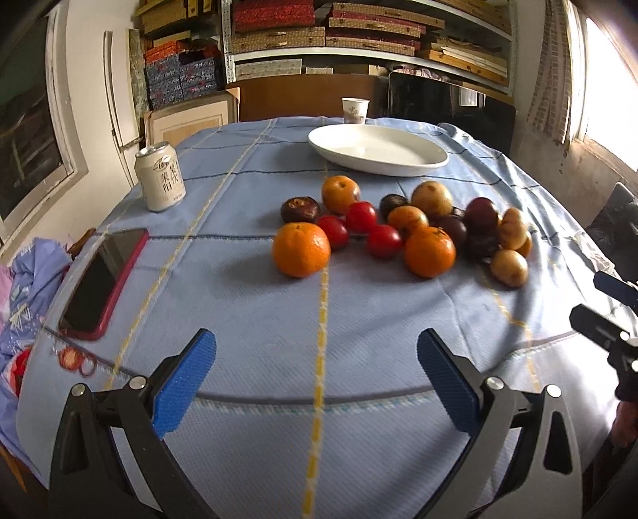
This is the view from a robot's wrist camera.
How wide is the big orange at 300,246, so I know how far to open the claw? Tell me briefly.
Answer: Something like 4.6 cm.
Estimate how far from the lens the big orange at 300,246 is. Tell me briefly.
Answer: 18.3 cm or so.
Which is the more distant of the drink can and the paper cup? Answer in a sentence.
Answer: It's the paper cup.
